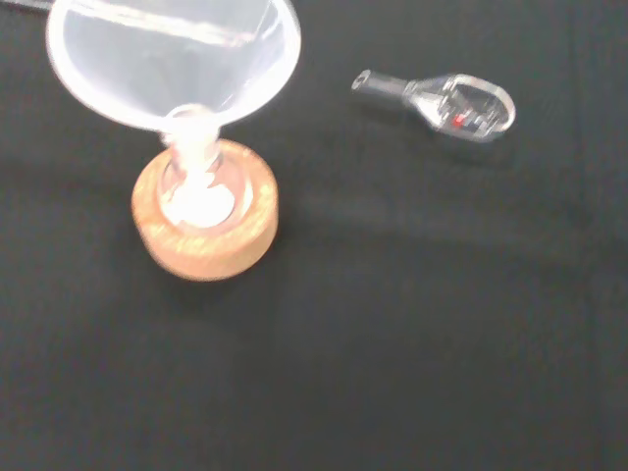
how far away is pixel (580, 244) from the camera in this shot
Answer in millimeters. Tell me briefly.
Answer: Roughly 370 mm.
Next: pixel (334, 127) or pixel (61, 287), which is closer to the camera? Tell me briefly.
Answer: Pixel (61, 287) is closer.
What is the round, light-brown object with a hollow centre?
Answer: A cork ring.
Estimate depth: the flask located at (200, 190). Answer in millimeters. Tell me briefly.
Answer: I'd estimate 316 mm.
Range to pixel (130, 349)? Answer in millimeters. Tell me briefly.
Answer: 320 mm from the camera.
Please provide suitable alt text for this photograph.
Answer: Laboratory glassware, a funnel and a cork ring on a dark surface.
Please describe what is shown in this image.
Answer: A translucent funnel sits in the neck of a small glass vessel held by a cork ring, while a clear glass flask containing something small and red lies on its side nearby on a dark surface.
